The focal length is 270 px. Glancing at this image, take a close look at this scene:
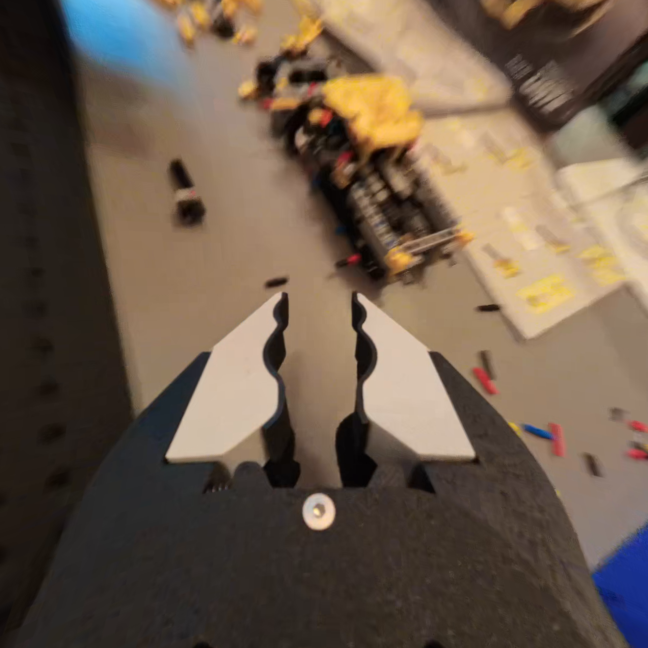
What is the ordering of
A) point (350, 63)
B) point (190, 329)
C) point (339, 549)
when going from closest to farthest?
point (339, 549) < point (190, 329) < point (350, 63)

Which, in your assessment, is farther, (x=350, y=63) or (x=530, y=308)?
(x=350, y=63)

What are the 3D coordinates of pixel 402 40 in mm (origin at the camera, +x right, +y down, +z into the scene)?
(100, -360, 345)

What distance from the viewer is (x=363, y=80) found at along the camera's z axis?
7.94 inches

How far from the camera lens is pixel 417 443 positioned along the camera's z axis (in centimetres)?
6.5

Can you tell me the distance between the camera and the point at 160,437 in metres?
0.066

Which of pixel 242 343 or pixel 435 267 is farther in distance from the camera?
pixel 435 267

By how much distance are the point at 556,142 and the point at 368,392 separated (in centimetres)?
49.7

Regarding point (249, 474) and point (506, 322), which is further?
point (506, 322)

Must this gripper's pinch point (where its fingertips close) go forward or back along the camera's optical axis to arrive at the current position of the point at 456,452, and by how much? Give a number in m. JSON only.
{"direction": "back", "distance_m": 0.089}

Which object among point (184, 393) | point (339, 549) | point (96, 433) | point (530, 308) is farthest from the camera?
point (530, 308)

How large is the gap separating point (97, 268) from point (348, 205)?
17.2 centimetres

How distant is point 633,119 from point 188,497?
259.7 cm

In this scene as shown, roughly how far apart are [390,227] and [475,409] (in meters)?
0.174

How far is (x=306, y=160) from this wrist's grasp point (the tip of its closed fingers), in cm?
16.0

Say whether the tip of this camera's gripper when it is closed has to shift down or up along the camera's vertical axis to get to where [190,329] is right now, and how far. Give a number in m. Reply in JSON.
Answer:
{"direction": "down", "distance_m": 0.019}

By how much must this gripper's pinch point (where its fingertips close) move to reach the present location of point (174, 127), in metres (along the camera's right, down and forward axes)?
(-0.122, -0.146, 0.071)

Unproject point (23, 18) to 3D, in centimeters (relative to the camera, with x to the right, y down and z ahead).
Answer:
(-21.7, -22.1, 19.6)

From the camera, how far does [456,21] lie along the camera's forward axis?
1.301 feet

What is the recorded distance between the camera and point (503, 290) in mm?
253

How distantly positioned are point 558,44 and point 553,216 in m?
0.213

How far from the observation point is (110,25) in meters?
0.240

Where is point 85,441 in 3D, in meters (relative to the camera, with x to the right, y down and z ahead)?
(-0.115, 0.056, 0.131)

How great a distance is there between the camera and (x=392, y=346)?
96 millimetres

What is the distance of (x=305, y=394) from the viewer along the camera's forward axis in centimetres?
18.0

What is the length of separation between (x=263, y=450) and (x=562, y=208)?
42.1 cm

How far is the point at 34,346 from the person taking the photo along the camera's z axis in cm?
13.6
